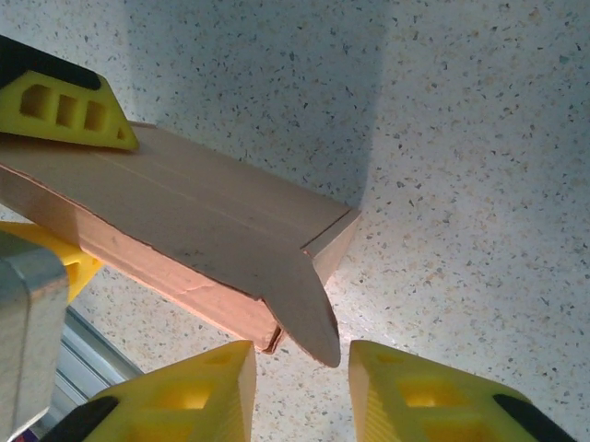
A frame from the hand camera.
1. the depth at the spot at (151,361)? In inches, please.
10.9 in.
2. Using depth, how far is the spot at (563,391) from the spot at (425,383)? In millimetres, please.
178 mm.
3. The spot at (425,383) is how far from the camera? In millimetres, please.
71 mm.
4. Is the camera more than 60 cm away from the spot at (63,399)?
No.
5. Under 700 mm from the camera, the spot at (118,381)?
Yes.
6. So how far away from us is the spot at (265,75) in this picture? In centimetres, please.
21.7 cm.
